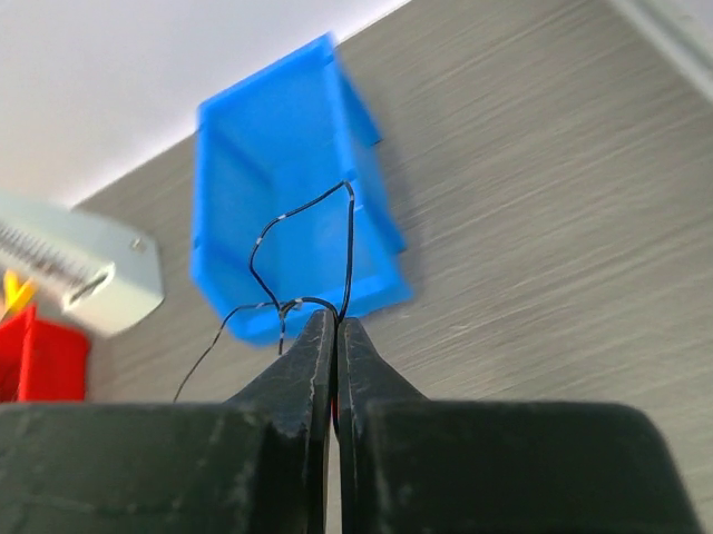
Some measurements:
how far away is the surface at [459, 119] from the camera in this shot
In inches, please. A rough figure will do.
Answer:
It's about 18 in away.
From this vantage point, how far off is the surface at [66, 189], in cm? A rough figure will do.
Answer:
72 cm from the camera.
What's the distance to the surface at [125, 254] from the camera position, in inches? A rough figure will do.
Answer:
About 21 in from the camera.
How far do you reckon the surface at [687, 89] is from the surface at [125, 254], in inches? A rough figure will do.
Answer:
Close to 22 in.
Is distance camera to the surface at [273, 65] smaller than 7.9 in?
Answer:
no
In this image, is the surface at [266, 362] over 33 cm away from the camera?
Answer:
yes
